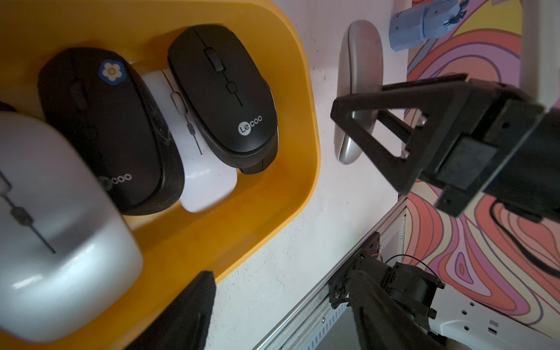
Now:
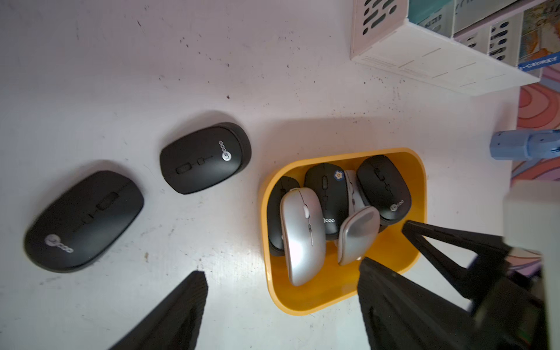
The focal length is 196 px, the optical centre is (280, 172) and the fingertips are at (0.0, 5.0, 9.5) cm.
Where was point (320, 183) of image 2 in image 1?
[71, 100]
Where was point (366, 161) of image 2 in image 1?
[183, 37]
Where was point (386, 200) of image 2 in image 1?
[232, 116]
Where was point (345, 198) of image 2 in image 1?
[144, 123]
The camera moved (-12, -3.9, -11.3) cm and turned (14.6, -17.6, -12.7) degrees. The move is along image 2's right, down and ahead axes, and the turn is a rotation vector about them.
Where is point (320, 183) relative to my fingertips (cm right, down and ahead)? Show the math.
In image 1: (71, 100)
Lens distortion: small
Corrected for the turn = (71, 100) rotated by (-14.6, 17.6, 12.7) degrees = (188, 135)
Disparity in x = 188 - 320 = -132 px
Pixels from centre = 188 - 280 = -92 px
Depth = (focal length * move right - pixels from centre * move ahead) / disparity = (196 * (-12) - (-92) * (-11.3)) / (-132) = (-2352 - 1039.6) / (-132) = -3391.6 / (-132) = 25.7 cm
Right of the camera = (x - centre x) * depth / focal length = (320 - 280) * 25.7 / 196 = 5.2 cm
Down from the camera = (y - centre y) * depth / focal length = (183 - 172) * 25.7 / 196 = 1.4 cm
Offset = (right, down, depth) - fingertips = (5.2, 1.4, 25.7) - (0.0, 5.0, 9.5) = (5.2, -3.6, 16.2) cm
Between the fingers? no
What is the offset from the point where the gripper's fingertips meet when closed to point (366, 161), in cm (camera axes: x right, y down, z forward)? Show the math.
In image 1: (183, 37)
Lens distortion: small
Corrected for the turn = (183, 37) rotated by (-14.6, 17.6, 12.7) degrees = (277, 99)
Disparity in x = 277 - 366 = -89 px
Pixels from centre = 277 - 280 = -3 px
Depth = (focal length * move right - pixels from centre * move ahead) / disparity = (196 * (-12) - (-3) * (-11.3)) / (-89) = (-2352 - 33.9) / (-89) = -2385.9 / (-89) = 26.8 cm
Right of the camera: about 11.7 cm
Down from the camera: about -1.3 cm
Offset = (right, down, depth) - fingertips = (11.7, -1.3, 26.8) - (0.0, 5.0, 9.5) = (11.7, -6.3, 17.3) cm
Between the fingers? no
